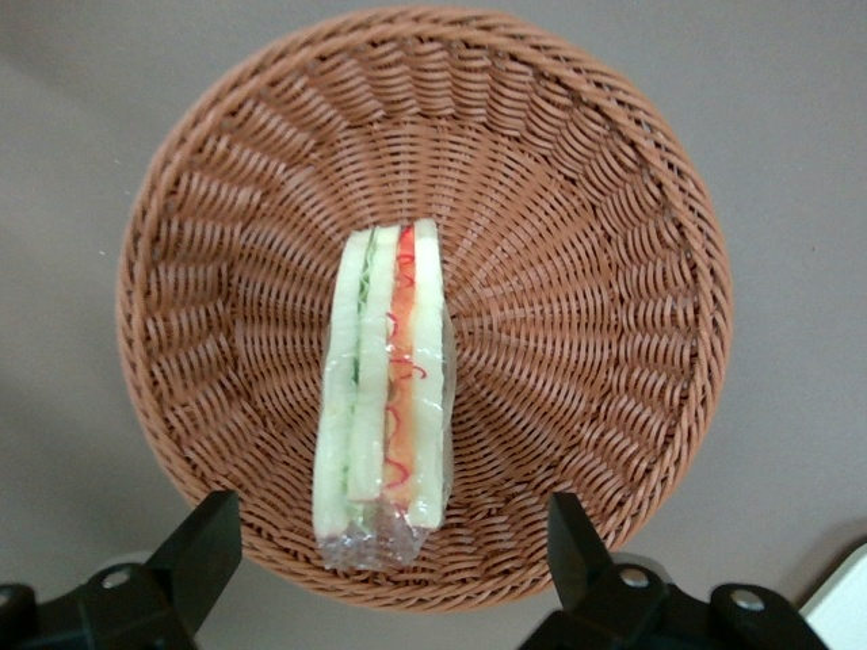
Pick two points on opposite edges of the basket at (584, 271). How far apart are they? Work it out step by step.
Actual size ≈ 29.1 cm
Edge pixels: (157, 456), (687, 161)
Size in the image = √((687 − 157)² + (456 − 161)²) = 607 px
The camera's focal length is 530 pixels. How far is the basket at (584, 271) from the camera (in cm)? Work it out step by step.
Depth = focal length × actual size ÷ size in the image = 530 × 29.1 ÷ 607 = 25.4 cm
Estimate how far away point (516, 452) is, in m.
0.300
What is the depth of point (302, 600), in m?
0.338
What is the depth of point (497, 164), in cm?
27.3
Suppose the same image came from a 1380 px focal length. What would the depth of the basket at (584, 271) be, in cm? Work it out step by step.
Depth = focal length × actual size ÷ size in the image = 1380 × 29.1 ÷ 607 = 66.2 cm
